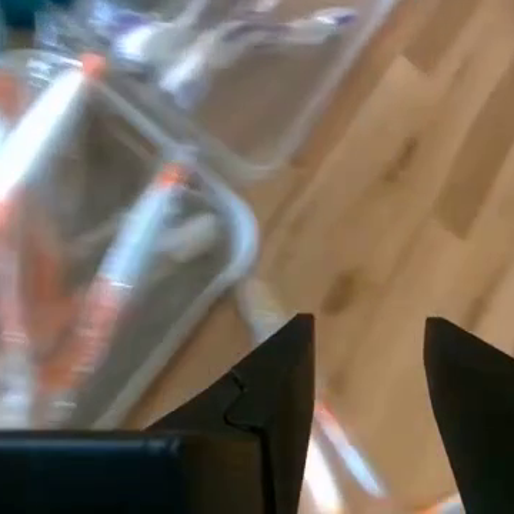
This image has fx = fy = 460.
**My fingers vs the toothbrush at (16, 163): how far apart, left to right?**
Left 0.139 m

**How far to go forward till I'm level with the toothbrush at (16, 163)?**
0.096 m

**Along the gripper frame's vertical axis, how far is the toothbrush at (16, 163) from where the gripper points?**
Up 0.028 m

